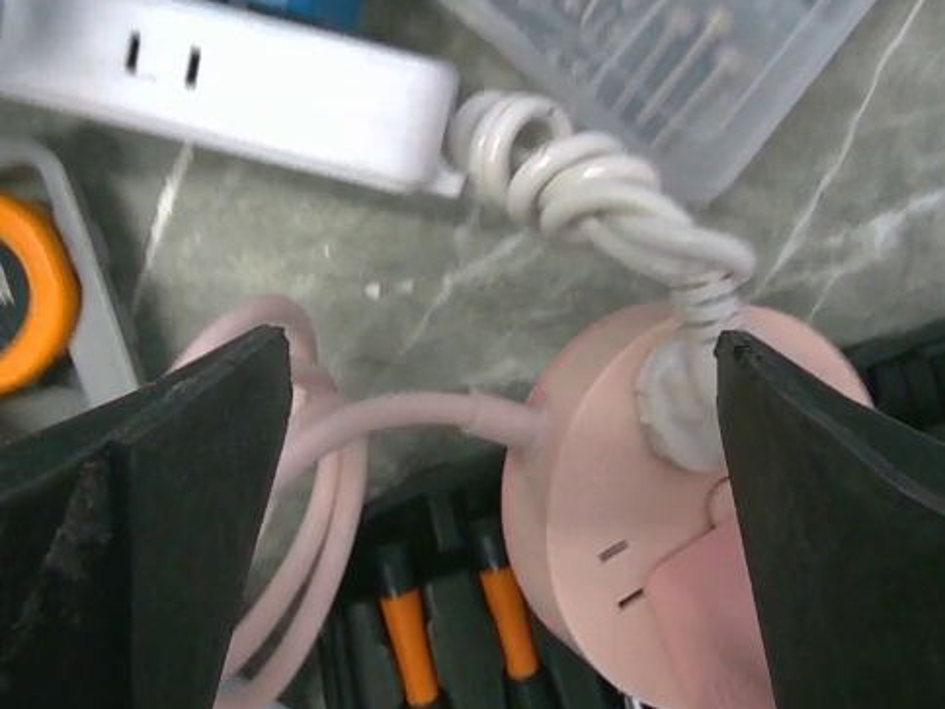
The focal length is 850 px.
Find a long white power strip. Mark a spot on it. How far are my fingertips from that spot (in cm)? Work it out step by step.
Where the fingertips would meet: pixel (498, 345), depth ≈ 14.9 cm
Long white power strip: pixel (133, 55), depth ≈ 18.1 cm
Forward = object depth - fingertip depth = 18.1 - 14.9 = 3.2 cm
Right of the fingertips ≈ -7.9 cm
Down from the fingertips ≈ -5.8 cm
Straight-line distance = √(forward² + right² + down²) = √(3.2² + (-7.9)² + (-5.8)²) = 10.3 cm
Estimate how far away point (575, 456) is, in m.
0.189
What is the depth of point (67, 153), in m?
0.263
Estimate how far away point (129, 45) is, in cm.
18.0
